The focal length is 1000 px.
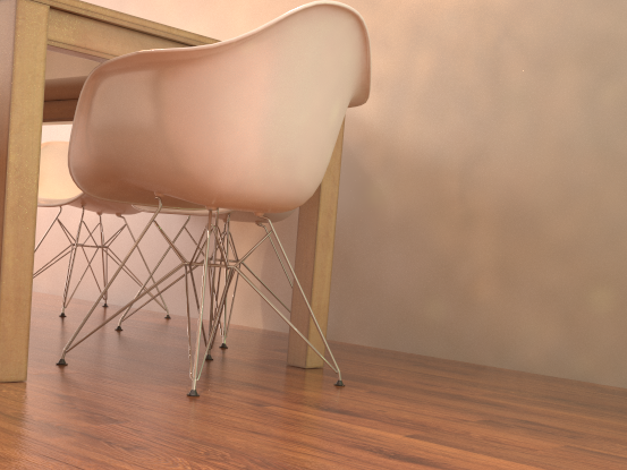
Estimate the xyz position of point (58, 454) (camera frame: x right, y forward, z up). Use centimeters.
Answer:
(-37, 144, -32)

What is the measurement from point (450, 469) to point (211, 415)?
522 mm

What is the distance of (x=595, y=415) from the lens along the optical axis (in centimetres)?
232

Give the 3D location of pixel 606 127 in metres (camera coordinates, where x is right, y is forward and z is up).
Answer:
(0.88, 3.04, 0.32)

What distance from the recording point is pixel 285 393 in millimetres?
2245

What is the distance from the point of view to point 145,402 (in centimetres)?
196

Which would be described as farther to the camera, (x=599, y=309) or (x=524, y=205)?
(x=524, y=205)

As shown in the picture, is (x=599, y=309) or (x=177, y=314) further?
(x=177, y=314)

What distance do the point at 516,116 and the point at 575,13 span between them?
352 mm

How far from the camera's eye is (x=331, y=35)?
88.1 inches

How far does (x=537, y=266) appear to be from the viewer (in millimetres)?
3158

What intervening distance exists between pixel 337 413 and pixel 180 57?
809 mm

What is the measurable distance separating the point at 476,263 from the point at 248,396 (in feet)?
4.49

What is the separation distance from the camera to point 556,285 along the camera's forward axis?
10.2 ft

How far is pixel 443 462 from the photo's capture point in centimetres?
161

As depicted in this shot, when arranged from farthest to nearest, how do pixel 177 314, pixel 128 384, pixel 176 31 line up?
1. pixel 177 314
2. pixel 176 31
3. pixel 128 384

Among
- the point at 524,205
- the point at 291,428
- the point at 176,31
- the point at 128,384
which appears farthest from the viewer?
the point at 524,205

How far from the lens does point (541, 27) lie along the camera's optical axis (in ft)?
10.6

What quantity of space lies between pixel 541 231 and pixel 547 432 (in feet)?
4.08

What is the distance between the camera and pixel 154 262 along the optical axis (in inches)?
175

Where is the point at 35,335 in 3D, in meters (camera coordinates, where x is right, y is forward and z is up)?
(-0.84, 3.01, -0.31)

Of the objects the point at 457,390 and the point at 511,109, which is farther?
the point at 511,109

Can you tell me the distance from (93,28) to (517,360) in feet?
5.60
